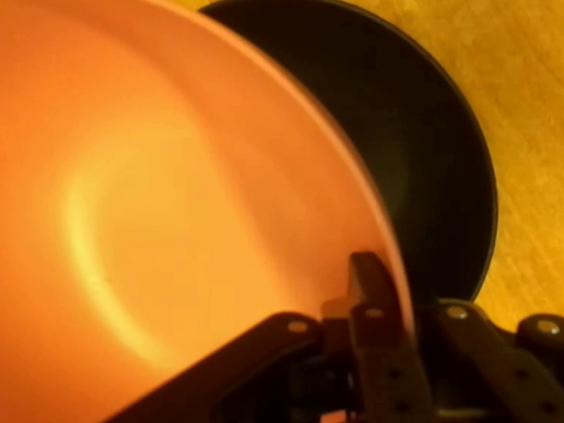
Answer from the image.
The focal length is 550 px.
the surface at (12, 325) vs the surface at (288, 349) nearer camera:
The surface at (288, 349).
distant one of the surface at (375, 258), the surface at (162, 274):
The surface at (162, 274).
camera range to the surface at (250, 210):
189 mm.
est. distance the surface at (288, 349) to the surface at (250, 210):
84 mm.
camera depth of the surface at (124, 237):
206 mm.
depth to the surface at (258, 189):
184 mm.
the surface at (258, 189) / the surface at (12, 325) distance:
103 mm.
